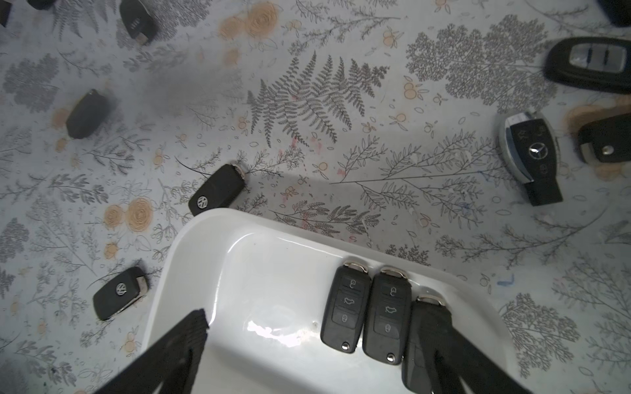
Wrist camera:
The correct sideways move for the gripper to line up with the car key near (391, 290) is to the right.
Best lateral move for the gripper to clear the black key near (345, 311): left.
